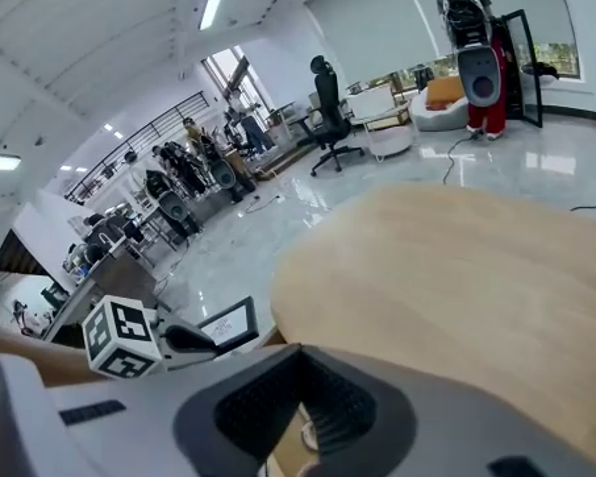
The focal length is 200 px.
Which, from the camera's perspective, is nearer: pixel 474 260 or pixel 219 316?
pixel 474 260

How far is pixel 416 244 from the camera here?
328 mm

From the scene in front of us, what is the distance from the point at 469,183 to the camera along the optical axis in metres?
0.96

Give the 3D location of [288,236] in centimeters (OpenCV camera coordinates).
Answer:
(-7.2, -1.6, 153.3)

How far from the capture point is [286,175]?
9.735 feet

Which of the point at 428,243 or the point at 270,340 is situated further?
the point at 270,340

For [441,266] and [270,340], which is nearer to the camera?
[441,266]

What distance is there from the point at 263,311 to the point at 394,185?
904mm

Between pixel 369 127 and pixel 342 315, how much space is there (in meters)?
3.25

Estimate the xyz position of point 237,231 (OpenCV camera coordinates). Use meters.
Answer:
(-0.681, -0.085, 2.194)

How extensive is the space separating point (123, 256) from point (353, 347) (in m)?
2.02

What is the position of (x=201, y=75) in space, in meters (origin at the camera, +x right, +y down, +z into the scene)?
(-2.786, -4.726, 4.597)

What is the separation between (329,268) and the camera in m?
0.40

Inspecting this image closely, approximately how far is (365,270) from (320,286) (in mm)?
90

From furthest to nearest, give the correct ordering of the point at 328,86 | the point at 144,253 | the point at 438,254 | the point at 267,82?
1. the point at 267,82
2. the point at 144,253
3. the point at 328,86
4. the point at 438,254

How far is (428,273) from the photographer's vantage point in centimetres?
27.3

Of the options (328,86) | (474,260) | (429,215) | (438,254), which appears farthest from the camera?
(328,86)

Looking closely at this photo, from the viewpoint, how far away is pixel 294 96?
12.390 feet

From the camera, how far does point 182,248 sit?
114.79 inches

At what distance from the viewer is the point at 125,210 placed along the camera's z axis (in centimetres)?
306.6

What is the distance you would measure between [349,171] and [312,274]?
1.75m

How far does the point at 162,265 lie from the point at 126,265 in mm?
1648

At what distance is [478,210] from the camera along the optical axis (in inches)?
11.86
